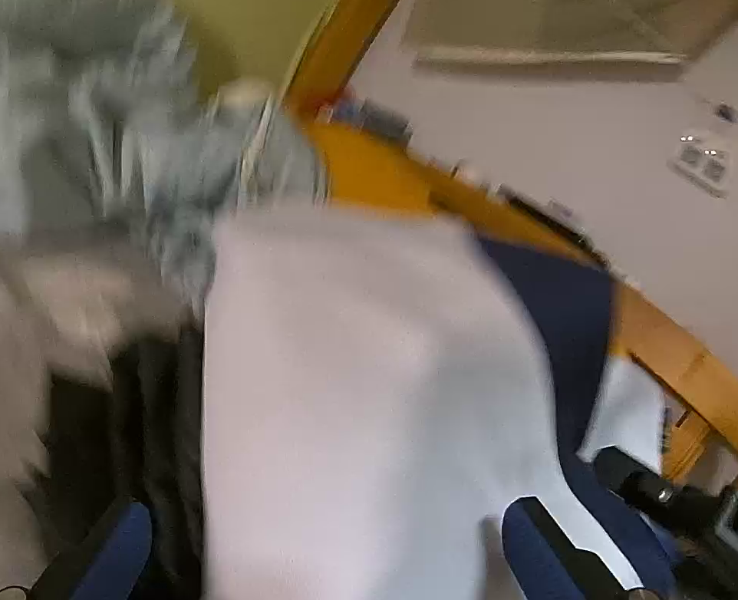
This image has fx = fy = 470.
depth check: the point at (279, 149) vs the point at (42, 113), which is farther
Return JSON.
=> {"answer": "point at (279, 149)"}
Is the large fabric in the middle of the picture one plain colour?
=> No, it is mostly white with a navy blue section on its right side.
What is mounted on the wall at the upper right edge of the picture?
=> a white wall outlet
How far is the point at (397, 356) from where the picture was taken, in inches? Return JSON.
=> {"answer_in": 5.1}
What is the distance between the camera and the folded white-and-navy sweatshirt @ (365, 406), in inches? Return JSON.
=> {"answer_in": 4.7}
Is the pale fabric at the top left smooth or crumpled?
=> It is crumpled and bunched up.
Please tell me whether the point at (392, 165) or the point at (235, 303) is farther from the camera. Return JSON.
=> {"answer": "point at (392, 165)"}
